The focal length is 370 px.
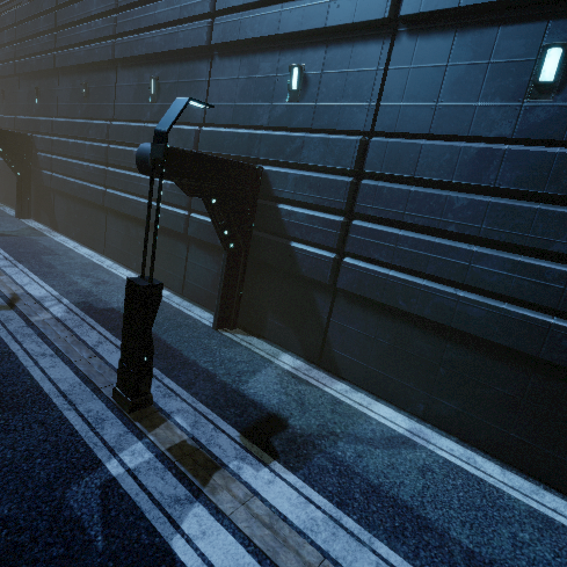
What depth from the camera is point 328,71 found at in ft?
30.0

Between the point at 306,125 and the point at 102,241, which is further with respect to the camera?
the point at 102,241

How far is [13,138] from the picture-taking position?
64.4 ft

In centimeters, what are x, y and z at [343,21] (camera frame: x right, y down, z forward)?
(137, -609, 858)

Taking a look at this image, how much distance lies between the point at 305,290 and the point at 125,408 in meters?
5.36

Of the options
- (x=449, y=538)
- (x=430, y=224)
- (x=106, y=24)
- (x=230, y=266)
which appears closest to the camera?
(x=449, y=538)

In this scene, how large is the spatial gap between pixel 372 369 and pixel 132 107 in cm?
1334

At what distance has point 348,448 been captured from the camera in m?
7.19

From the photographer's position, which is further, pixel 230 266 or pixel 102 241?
pixel 102 241

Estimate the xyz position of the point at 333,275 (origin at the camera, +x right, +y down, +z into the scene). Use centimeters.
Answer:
(122, -22, 946)

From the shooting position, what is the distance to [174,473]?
18.8 feet

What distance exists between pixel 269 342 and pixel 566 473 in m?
6.97

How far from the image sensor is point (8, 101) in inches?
898

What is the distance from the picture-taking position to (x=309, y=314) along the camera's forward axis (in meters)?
10.2

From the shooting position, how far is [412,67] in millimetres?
8008

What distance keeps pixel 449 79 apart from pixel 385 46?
5.59 feet

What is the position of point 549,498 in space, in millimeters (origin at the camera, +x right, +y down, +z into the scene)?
(4692, 3807, 7069)

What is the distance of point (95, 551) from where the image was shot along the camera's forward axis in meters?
4.33

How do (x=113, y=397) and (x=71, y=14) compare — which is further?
(x=71, y=14)

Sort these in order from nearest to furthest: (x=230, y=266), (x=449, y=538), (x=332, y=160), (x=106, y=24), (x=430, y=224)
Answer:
(x=449, y=538) → (x=430, y=224) → (x=332, y=160) → (x=230, y=266) → (x=106, y=24)

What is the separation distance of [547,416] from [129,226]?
1476cm

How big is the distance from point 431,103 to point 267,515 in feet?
26.8

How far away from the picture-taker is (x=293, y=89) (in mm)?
9687
